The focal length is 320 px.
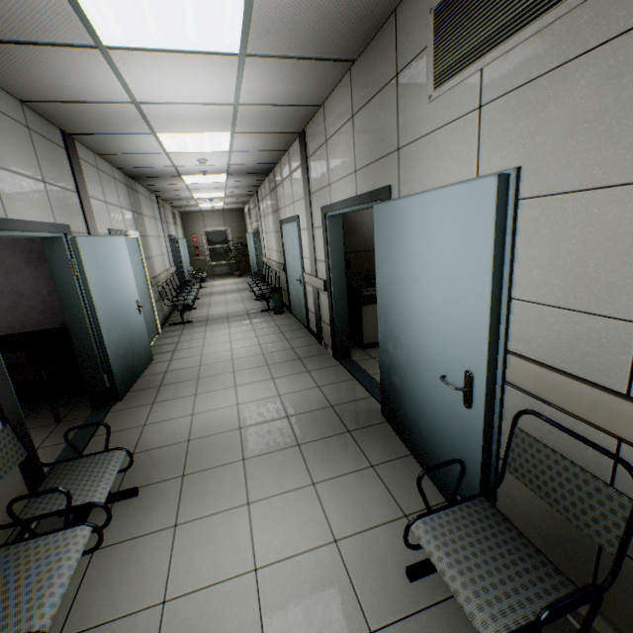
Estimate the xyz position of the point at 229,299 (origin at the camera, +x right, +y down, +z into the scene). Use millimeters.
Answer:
(-2803, -561, 10250)

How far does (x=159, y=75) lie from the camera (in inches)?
107

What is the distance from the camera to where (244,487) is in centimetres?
248

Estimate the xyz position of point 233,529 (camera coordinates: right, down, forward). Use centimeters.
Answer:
(-56, 144, 213)

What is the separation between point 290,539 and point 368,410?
5.16ft

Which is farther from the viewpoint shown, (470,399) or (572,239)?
(470,399)

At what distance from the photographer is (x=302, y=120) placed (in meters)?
4.13

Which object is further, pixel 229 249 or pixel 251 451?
pixel 229 249

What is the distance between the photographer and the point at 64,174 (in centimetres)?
367

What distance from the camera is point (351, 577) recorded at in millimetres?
1776

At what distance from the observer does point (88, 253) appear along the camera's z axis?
3.68 meters

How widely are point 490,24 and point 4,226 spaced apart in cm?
345

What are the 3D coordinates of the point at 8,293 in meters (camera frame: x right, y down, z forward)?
(-3.89, -0.29, 4.00)

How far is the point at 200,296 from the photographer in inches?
445

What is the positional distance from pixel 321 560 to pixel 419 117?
287cm

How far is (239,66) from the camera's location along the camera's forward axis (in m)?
2.73

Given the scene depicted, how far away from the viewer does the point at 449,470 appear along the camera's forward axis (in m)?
2.07

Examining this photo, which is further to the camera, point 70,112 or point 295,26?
point 70,112

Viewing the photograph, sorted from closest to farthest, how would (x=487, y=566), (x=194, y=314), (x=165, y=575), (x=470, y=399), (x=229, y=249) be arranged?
(x=487, y=566) → (x=470, y=399) → (x=165, y=575) → (x=194, y=314) → (x=229, y=249)

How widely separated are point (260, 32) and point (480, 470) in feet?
10.5

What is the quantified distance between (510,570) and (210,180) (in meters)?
8.47

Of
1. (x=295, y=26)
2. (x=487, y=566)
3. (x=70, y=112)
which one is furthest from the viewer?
(x=70, y=112)

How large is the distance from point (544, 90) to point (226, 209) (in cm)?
1577
